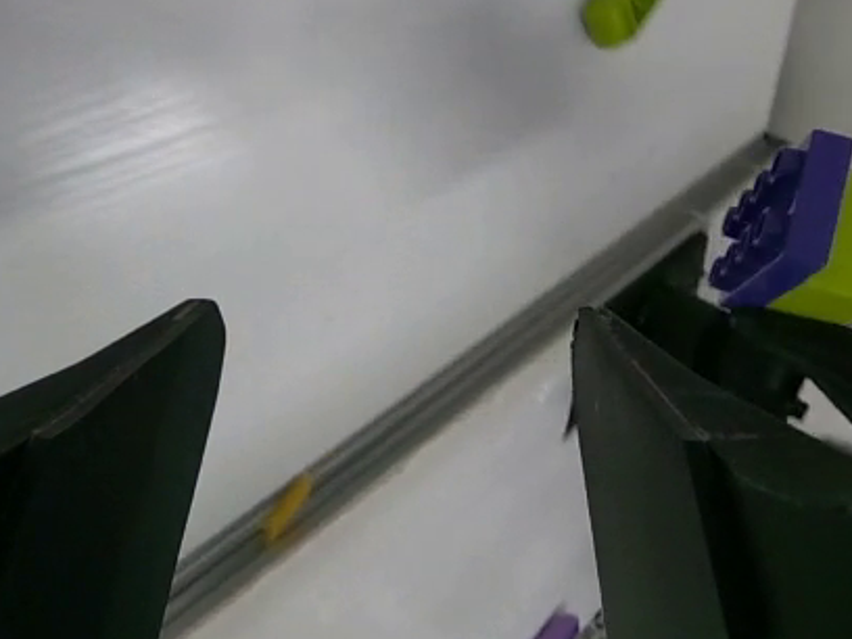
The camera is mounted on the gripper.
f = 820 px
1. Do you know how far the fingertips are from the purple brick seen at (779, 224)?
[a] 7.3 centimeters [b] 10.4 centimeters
b
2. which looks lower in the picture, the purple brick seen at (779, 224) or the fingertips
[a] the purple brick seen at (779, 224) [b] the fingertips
b
